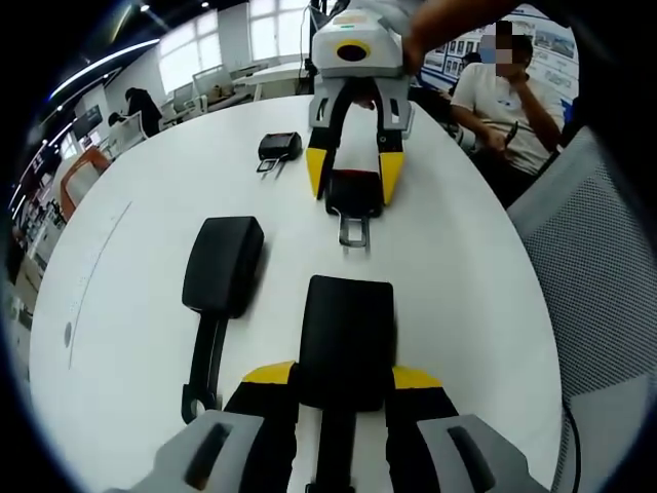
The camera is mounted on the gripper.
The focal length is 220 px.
Is it the case that point (x=255, y=352) is closer to the camera than point (x=345, y=276)?
A: Yes
B: No
A
Depth of point (x=381, y=137) from the viewer?
A: 6.7 centimeters
B: 16.9 centimeters
C: 10.6 centimeters
D: 27.0 centimeters
B
What's the depth to point (x=496, y=312)?
A: 2.4 centimeters
B: 13.8 centimeters
C: 7.7 centimeters
D: 4.3 centimeters
B
how far is it point (x=381, y=137) to point (x=345, y=276)
A: 26.8 centimeters
B: 12.9 centimeters
C: 9.0 centimeters
D: 18.6 centimeters
B
